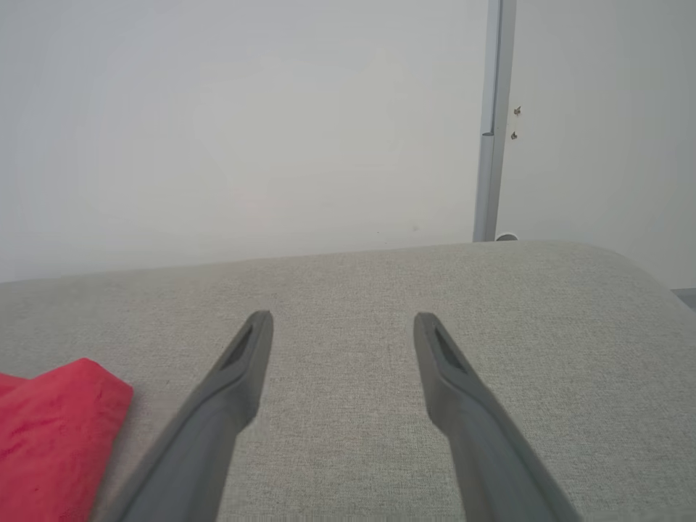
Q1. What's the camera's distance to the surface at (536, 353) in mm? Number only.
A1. 286

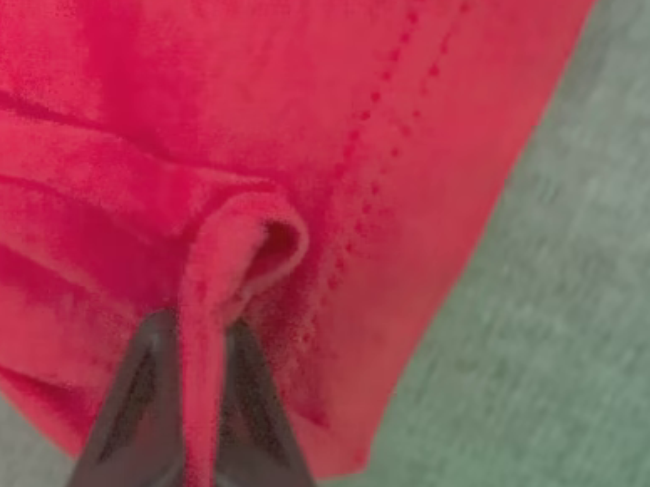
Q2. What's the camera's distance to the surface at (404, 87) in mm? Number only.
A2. 91

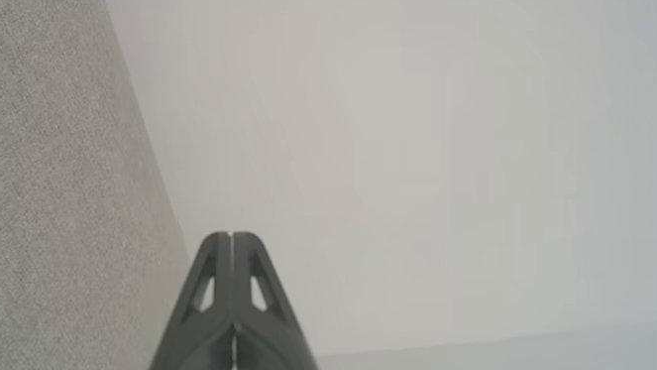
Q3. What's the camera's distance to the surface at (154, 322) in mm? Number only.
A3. 345

